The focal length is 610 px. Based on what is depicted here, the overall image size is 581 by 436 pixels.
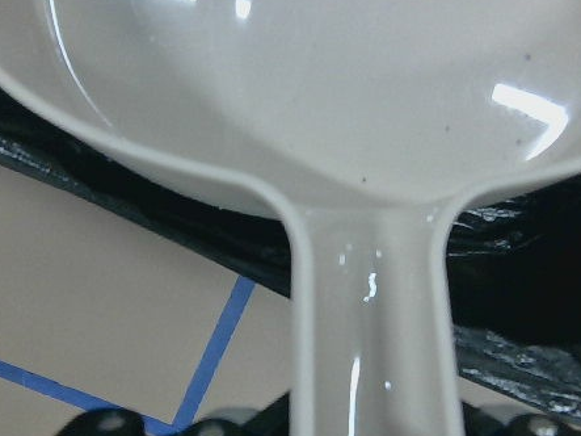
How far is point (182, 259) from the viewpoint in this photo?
0.974 ft

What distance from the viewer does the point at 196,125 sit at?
0.679 feet

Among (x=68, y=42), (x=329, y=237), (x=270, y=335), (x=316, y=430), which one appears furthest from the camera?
(x=270, y=335)

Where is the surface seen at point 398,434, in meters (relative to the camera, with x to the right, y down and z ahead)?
(0.021, 0.042, 0.116)

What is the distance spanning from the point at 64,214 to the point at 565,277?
0.234m

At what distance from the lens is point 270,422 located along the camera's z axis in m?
0.116

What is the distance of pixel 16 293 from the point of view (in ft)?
0.978

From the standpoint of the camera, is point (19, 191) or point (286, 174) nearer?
point (286, 174)

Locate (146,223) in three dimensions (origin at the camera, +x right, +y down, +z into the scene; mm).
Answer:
(-61, 3, 265)

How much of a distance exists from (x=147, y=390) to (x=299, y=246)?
210 millimetres

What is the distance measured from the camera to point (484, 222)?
27.9 centimetres

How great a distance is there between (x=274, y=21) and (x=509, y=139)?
0.090m

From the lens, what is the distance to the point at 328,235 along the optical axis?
13.6 cm

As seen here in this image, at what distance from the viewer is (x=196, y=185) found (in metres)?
0.151

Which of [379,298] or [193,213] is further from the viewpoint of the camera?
[193,213]

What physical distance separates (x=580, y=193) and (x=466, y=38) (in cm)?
10.4

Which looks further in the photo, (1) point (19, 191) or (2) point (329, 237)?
(1) point (19, 191)

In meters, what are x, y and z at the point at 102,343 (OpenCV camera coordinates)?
(-0.092, 0.062, 0.304)

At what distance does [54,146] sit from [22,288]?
0.258 feet

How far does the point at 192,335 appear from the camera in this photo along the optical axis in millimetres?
304

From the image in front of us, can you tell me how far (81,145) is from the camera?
0.852 ft

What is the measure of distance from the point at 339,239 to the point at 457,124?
9.2 centimetres

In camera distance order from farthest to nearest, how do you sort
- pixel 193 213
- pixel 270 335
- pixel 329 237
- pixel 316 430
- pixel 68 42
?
pixel 270 335 → pixel 193 213 → pixel 68 42 → pixel 329 237 → pixel 316 430
